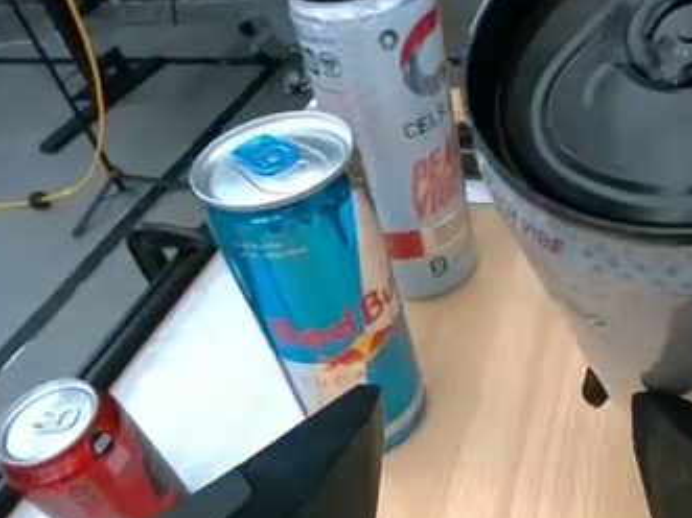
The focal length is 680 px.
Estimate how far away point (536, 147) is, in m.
0.089
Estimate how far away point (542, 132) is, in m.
0.089
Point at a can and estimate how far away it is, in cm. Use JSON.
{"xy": [279, 174], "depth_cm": 20.4}
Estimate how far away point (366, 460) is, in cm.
8.9
